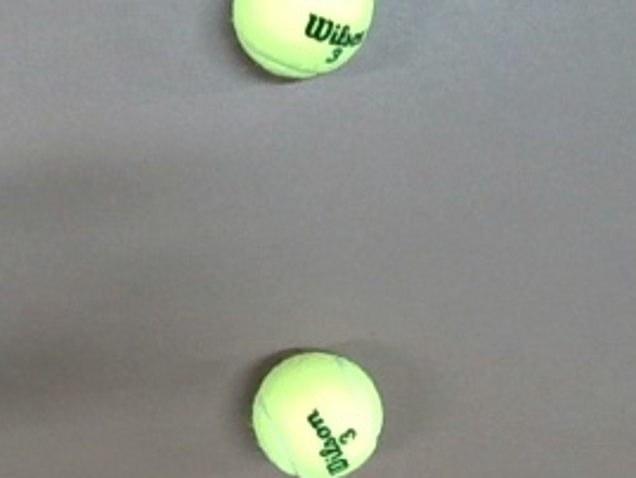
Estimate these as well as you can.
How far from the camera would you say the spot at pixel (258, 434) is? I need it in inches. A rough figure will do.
Approx. 19 in
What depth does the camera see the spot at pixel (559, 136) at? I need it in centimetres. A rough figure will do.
Approx. 51 cm
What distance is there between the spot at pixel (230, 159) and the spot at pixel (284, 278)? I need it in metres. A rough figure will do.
Approx. 0.07 m
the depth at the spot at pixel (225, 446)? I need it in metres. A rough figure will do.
Approx. 0.52 m
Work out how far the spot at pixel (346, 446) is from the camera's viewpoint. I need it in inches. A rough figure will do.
Approx. 18 in
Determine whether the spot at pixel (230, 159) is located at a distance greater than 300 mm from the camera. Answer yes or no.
Yes
